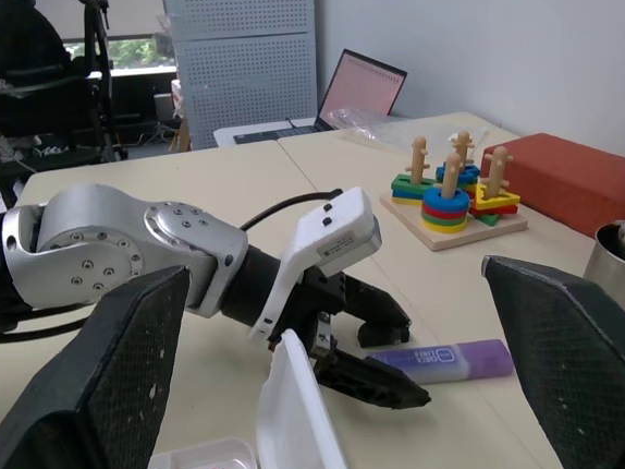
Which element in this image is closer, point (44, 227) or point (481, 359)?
point (44, 227)

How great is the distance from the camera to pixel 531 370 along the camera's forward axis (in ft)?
0.27

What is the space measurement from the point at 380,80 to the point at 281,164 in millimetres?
454

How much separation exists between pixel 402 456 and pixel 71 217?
0.24 metres

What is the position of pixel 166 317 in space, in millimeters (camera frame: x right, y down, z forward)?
(-30, 17, 86)

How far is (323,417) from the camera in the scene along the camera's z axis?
6.57 inches

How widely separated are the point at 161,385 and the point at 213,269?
0.18m

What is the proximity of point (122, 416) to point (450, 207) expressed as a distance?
0.43 meters

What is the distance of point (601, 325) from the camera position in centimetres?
6.6

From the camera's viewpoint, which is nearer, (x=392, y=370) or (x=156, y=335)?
(x=156, y=335)

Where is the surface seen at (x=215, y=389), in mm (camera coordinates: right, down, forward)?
(-69, 111, 301)

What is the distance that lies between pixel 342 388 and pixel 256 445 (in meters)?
0.07

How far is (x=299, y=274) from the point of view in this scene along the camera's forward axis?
0.802 ft

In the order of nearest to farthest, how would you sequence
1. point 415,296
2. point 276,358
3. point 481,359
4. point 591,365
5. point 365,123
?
point 591,365 < point 276,358 < point 481,359 < point 415,296 < point 365,123

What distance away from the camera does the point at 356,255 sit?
24.4cm

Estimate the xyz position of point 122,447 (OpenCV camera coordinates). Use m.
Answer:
(-0.029, 0.033, 0.064)

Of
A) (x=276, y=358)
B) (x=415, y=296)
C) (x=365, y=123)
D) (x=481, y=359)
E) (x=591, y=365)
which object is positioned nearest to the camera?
(x=591, y=365)

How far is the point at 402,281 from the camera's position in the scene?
16.20 inches

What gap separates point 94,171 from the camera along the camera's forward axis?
0.68 meters

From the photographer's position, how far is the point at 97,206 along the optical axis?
0.740 ft

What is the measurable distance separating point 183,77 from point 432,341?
1.43m

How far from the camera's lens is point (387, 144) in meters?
0.71

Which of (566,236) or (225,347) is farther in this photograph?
(566,236)
